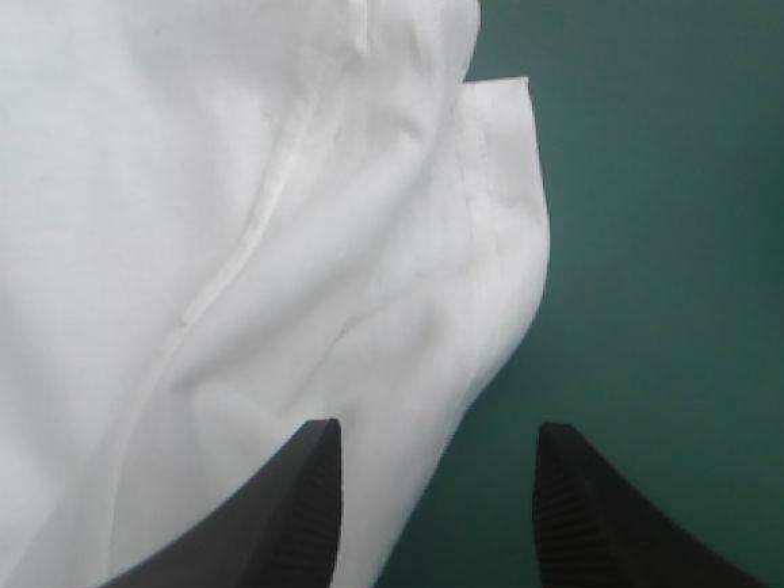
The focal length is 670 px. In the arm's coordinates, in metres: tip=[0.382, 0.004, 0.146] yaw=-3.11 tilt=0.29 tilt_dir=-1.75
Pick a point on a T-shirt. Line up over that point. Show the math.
T-shirt: pixel (202, 205)
Where the gripper would land: (423, 398)
Error right in the image ≈ -0.058 m
Error up in the image ≈ 0.050 m
Image right, in the arm's axes = (cos(yaw), sin(yaw)) = (cos(-3.11), sin(-3.11)) = (-1.000, -0.032)
Image up, in the arm's axes = (-sin(yaw), cos(yaw)) = (0.032, -1.000)
Move = error right * image right + error up * image up = -0.058 * (-1.000, -0.032) + 0.050 * (0.032, -1.000) = (0.060, -0.048) m
Goal = tip + move = (0.382, 0.004) + (0.060, -0.048) = (0.442, -0.044) m
Length of the move = sqrt(0.060^2 + (-0.048)^2) = 0.077 m
Lined up before moving (within 0.02 m)? 0.077 >= 0.02, so no
